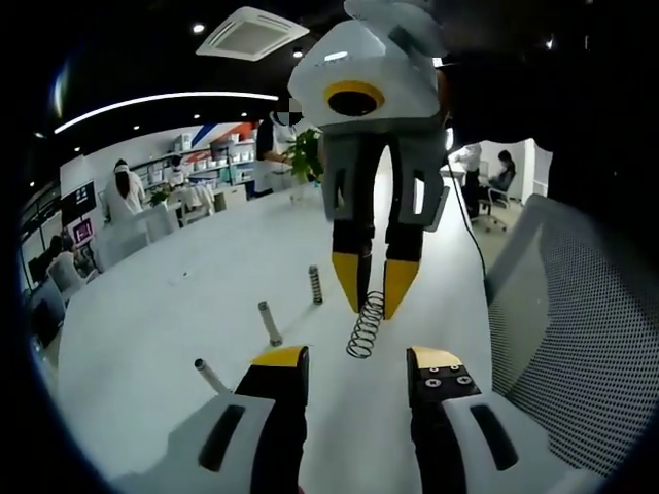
distance camera point 499,339
A) 51.0 centimetres
B) 20.5 centimetres
C) 32.3 centimetres
D) 80.4 centimetres
B)
Estimate how far point 456,223 lies from point 177,263 in the physical scene.
A) 81.7 centimetres
B) 132.6 centimetres
C) 215.3 centimetres
D) 50.3 centimetres
A)
Distance of point 456,223 from the lens?
A) 60.3 centimetres
B) 117.4 centimetres
A)
I need to know which of point 251,307 and point 177,263 is farther from the camera.
A) point 251,307
B) point 177,263
B)
Depth to point 517,283, please.
A) 74.7 centimetres
B) 22.7 centimetres
C) 41.2 centimetres
B)
What's the camera's distance to point 511,328?
A) 19.7 centimetres
B) 9.2 centimetres
A)
Depth to point 441,143, please.
A) 11.1 centimetres
B) 23.1 centimetres
A)
